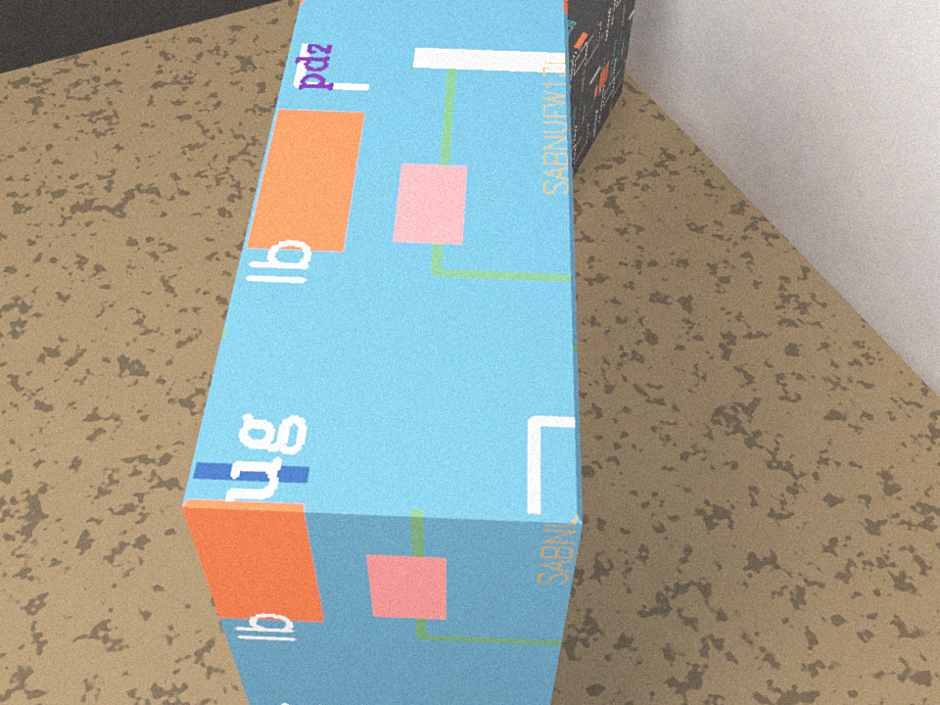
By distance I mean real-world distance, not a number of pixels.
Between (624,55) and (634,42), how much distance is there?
11.3 cm

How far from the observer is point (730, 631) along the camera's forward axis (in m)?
0.481

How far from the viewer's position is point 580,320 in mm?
593

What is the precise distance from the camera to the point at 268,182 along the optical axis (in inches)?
7.41

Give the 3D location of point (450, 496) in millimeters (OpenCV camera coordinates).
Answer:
(-3, 19, 149)

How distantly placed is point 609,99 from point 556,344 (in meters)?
0.547

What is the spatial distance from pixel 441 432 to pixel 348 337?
0.022 metres

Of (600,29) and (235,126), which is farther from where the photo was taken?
(235,126)

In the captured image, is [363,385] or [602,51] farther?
[602,51]

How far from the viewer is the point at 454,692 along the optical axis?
0.192m

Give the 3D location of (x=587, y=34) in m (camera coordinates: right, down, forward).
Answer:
(0.061, -0.165, 0.583)

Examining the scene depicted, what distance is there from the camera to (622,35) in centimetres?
66.2

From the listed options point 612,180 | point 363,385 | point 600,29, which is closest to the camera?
point 363,385

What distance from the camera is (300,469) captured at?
152mm

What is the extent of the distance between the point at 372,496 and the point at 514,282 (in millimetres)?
44

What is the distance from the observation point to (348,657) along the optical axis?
0.183 meters

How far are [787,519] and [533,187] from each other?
1.216 feet

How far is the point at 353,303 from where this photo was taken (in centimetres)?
17.1

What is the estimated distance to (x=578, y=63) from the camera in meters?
0.584

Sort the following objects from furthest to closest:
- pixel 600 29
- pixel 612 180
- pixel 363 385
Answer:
pixel 612 180, pixel 600 29, pixel 363 385

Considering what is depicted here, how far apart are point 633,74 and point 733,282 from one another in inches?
10.01

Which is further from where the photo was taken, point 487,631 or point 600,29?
point 600,29

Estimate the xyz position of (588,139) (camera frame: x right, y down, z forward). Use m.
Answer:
(0.071, -0.127, 0.669)
